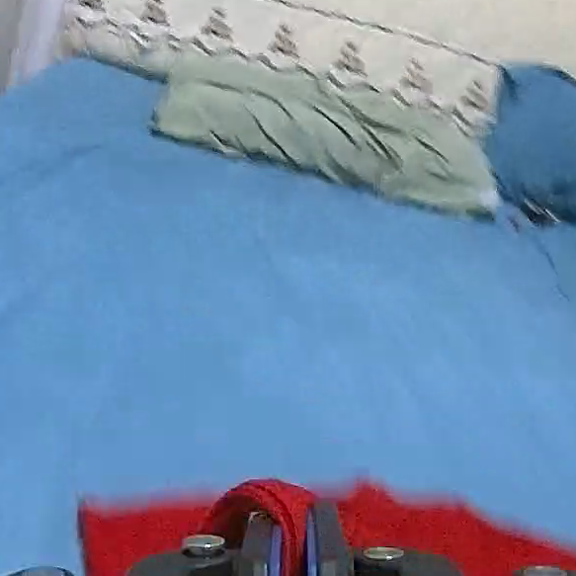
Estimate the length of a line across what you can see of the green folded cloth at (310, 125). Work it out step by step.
Actual size ≈ 61.5 cm
Edge pixels: (166, 86), (492, 175)
Apparent size = sqrt((492 - 166)^2 + (175 - 86)^2) = 338 px
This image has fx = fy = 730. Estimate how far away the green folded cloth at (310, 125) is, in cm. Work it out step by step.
Depth = focal length * actual size / apparent size = 730 * 61.5 / 338 = 132.8 cm
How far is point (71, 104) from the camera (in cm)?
115.8
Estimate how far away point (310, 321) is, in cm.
75.1
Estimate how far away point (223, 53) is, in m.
1.49
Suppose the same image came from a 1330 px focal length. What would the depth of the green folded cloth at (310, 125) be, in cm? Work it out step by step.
Depth = focal length * actual size / apparent size = 1330 * 61.5 / 338 = 242.0 cm
